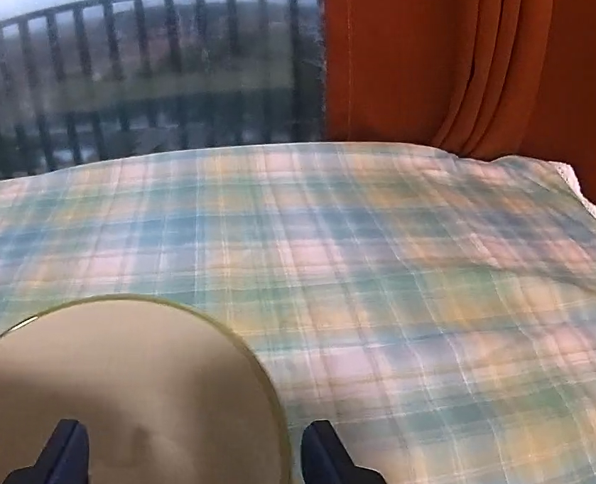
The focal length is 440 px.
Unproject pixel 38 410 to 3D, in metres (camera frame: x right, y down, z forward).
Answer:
(-0.089, 0.057, 0.124)

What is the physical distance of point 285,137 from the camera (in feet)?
2.47

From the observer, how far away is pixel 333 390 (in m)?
0.25

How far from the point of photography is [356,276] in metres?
0.35

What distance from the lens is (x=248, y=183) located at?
48.7 centimetres

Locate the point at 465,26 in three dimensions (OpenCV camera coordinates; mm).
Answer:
(217, -266, 464)

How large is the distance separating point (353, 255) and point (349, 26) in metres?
0.33

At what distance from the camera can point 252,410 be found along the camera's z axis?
112 mm

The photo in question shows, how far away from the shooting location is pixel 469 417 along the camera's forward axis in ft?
0.78

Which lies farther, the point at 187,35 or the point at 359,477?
the point at 187,35

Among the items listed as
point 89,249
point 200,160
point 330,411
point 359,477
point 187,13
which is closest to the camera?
point 359,477

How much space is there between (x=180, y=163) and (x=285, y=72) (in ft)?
0.94

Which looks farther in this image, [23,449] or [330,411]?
[330,411]

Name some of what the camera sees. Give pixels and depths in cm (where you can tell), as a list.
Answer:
- plaid cloth [445,329]: 30.1 cm
- bowl [140,400]

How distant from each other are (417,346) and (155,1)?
1.993ft

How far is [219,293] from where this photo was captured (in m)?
0.32

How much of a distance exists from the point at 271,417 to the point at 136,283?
0.25m

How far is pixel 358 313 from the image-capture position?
0.31 m
